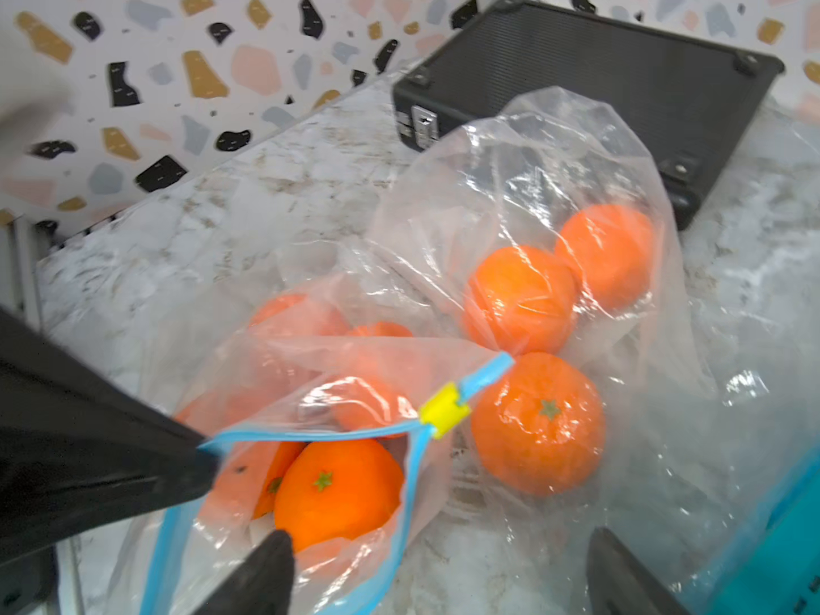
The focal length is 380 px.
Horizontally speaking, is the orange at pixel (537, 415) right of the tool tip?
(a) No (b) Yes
(b) Yes

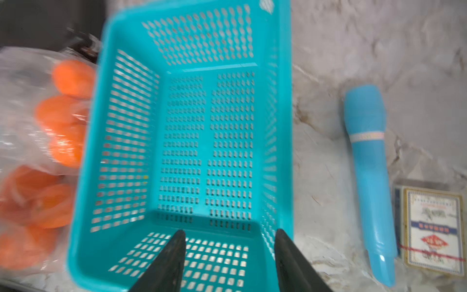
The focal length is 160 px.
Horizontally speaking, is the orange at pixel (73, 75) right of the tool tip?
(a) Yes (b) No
(b) No

